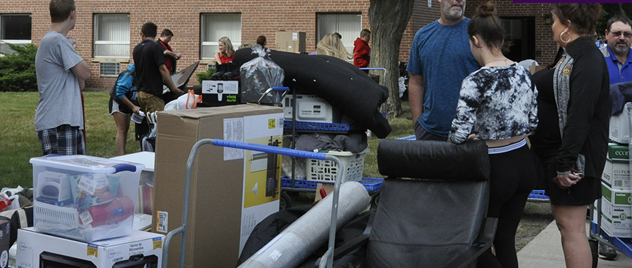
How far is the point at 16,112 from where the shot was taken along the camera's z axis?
17.9 m

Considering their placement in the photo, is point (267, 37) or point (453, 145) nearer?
point (453, 145)

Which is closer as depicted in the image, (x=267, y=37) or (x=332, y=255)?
(x=332, y=255)

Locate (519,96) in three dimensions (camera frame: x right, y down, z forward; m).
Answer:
(1.11, -0.20, 4.41)

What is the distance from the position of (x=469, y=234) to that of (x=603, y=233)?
6.69 ft

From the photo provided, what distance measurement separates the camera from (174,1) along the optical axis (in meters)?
27.5

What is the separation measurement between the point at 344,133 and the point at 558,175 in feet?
10.6

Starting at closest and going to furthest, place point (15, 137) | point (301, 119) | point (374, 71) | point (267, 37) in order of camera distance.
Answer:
point (301, 119), point (15, 137), point (374, 71), point (267, 37)

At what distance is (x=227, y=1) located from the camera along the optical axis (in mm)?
26762

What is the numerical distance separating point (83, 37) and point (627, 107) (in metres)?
25.6

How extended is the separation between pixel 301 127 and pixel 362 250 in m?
3.09

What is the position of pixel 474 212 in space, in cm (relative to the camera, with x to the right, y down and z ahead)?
(87, 43, 447)

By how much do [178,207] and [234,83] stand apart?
2.26 metres

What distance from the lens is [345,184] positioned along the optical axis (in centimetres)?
540

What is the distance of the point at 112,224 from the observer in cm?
422

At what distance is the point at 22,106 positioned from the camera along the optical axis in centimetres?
1964

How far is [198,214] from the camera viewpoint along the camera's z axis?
5010 mm

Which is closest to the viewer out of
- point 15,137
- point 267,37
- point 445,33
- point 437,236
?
point 437,236

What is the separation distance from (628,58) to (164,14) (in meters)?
22.9

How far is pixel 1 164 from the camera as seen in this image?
10458 mm

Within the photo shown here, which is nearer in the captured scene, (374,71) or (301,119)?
(301,119)

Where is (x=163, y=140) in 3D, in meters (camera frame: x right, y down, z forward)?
(-0.94, 0.04, 5.19)

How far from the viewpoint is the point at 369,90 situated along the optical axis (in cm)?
745
